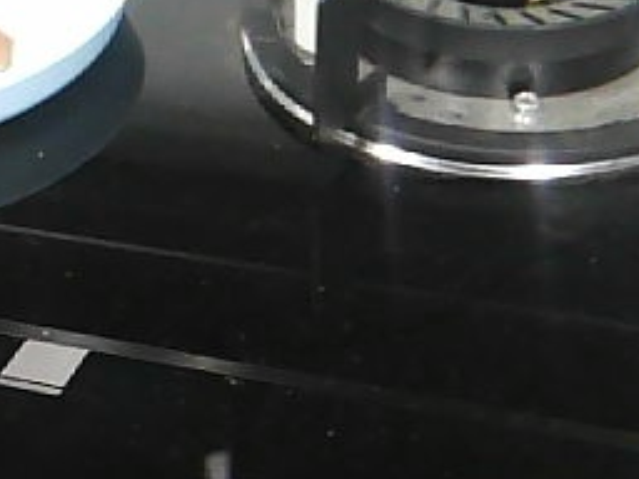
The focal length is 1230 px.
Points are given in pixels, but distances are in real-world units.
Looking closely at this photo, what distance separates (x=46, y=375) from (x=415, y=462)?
9.7 cm

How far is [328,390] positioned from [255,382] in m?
0.019

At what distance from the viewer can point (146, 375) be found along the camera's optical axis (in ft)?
1.037

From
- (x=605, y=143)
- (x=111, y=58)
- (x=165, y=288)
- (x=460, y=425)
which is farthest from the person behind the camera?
(x=111, y=58)

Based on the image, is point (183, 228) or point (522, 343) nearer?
point (522, 343)

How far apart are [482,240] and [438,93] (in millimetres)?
64

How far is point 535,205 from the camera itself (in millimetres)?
372

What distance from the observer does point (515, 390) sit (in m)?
0.315

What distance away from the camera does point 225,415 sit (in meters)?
0.306

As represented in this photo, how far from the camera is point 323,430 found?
30.3 centimetres

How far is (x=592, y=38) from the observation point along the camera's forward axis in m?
0.394

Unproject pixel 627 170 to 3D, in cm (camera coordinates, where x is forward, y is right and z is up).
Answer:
(38.3, 9.1, 2.0)

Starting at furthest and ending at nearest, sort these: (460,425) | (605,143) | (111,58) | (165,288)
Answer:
(111,58) → (605,143) → (165,288) → (460,425)

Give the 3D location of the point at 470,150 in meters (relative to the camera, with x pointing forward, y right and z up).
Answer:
(0.377, 0.045, 0.027)

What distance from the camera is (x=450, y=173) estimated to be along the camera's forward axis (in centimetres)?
38.1

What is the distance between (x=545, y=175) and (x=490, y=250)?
3.7cm

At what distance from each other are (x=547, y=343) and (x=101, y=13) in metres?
0.202

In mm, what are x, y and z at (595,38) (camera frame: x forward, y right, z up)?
(394, 84, 62)

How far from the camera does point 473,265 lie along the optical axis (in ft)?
1.153

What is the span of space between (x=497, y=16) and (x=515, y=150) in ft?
0.159

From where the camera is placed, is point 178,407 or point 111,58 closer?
point 178,407

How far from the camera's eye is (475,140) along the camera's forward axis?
37.8cm
